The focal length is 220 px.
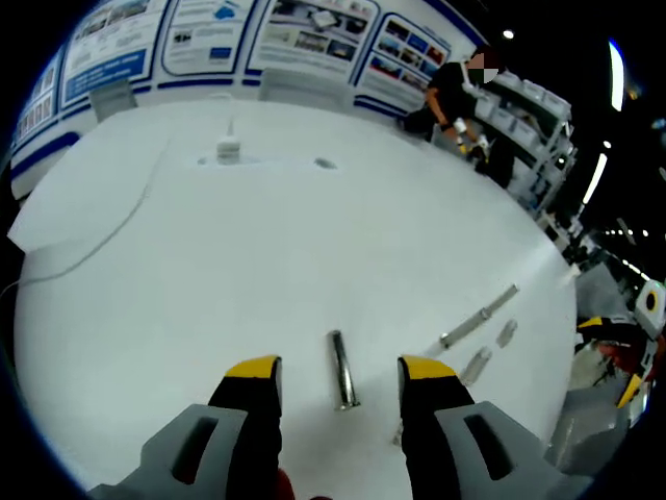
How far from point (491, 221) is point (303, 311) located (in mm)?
619

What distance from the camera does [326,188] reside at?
31.6 cm

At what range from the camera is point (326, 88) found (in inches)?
29.47

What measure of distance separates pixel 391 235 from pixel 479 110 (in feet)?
9.04

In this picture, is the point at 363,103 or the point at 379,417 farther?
the point at 363,103

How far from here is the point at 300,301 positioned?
178mm

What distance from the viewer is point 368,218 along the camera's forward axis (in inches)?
11.63

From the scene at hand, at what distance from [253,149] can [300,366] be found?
0.35 meters

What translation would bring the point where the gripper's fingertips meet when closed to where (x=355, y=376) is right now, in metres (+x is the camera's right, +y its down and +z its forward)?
(0.011, 0.032, 0.032)

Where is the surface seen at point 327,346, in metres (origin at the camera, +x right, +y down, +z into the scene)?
(-0.007, 0.069, 0.159)

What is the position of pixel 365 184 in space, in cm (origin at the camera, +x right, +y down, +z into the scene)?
(5.0, -12.2, 36.7)

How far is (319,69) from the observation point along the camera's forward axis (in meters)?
1.44

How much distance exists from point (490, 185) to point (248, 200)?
1340 millimetres

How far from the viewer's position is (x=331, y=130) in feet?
1.85

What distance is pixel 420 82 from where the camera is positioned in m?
1.78

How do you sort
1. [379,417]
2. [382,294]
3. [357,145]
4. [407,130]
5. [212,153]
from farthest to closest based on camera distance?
[407,130], [357,145], [212,153], [382,294], [379,417]

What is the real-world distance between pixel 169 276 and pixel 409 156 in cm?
70.4

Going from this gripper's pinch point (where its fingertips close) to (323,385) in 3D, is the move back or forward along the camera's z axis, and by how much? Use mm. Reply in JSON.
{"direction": "forward", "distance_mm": 21}

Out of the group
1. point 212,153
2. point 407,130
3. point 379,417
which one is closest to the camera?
point 379,417

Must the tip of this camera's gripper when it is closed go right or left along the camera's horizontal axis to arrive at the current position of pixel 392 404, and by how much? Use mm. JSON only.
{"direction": "right", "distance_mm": 40}

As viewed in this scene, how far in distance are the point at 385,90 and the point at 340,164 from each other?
212.8cm

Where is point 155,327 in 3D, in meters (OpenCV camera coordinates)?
(-0.135, 0.054, 0.117)

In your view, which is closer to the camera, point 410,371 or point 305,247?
point 410,371

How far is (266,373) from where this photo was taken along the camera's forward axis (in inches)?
3.52

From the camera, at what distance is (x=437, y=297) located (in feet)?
0.77

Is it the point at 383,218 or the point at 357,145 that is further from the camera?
the point at 357,145

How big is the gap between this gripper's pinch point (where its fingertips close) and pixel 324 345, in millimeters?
46
